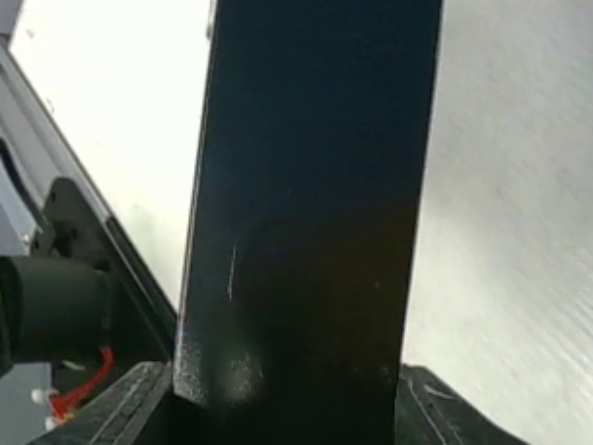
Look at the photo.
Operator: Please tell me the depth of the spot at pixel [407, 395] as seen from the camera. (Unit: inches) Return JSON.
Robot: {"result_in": 4.9}
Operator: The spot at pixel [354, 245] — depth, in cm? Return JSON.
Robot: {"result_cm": 13.1}
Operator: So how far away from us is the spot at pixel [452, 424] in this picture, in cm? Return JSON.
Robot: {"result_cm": 10.7}
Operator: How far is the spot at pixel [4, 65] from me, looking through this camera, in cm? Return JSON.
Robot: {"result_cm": 59.9}
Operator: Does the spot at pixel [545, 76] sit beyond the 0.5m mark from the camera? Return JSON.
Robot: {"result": false}
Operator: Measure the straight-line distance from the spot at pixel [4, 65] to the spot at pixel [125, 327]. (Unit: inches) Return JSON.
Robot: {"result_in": 11.0}
